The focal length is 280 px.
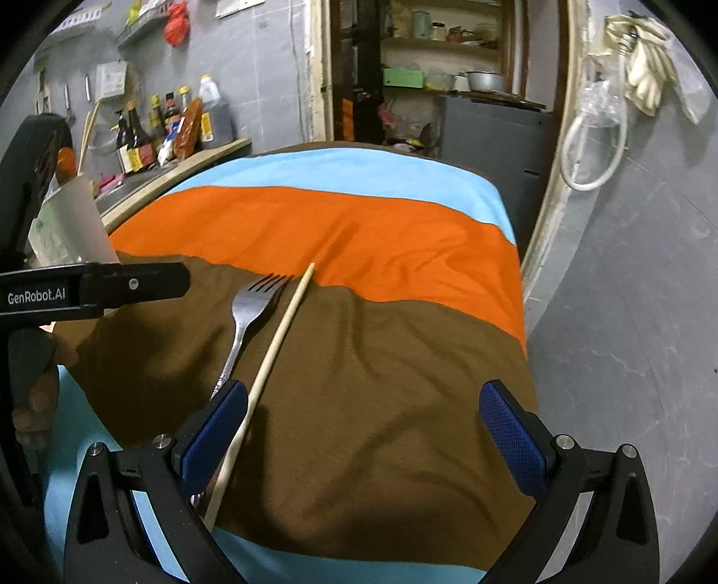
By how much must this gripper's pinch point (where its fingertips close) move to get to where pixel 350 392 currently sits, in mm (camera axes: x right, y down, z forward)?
(-6, 8, 3)

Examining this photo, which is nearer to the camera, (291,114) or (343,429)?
(343,429)

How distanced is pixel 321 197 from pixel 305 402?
0.236 metres

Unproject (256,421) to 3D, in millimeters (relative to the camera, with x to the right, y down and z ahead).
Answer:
(-51, 57, 119)

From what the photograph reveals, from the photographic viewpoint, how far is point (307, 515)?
0.292ft

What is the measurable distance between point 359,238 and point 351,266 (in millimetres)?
39

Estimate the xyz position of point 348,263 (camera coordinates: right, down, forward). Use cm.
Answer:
(-1.0, -3.1, 21.3)

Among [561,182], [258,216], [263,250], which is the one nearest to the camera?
[263,250]

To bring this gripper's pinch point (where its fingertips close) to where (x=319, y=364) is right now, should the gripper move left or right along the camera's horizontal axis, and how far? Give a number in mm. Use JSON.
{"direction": "left", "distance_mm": 23}

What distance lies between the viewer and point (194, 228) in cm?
25.8

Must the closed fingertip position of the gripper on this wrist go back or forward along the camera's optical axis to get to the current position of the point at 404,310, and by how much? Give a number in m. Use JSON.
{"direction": "forward", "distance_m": 0.049}

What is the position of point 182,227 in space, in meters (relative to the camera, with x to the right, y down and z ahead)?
(-0.207, -0.088, 0.262)

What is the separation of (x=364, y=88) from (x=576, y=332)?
1455mm

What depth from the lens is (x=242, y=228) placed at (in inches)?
9.89

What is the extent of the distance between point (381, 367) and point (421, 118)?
198.7 cm

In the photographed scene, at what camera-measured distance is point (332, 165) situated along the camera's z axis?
359 millimetres

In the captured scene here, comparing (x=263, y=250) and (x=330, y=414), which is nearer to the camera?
(x=330, y=414)

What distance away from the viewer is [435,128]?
3.514 ft

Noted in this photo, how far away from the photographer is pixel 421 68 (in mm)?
1333

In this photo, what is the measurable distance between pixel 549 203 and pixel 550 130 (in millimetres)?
438

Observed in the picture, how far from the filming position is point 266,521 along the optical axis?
0.277 ft

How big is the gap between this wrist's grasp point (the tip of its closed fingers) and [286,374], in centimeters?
4.2

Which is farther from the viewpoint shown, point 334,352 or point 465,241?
point 465,241

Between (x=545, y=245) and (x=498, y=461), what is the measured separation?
2.740 ft

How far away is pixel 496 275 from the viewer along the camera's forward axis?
0.717 feet

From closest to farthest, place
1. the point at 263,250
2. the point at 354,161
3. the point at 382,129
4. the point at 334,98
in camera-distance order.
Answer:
the point at 263,250 → the point at 354,161 → the point at 334,98 → the point at 382,129

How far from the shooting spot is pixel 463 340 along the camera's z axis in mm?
162
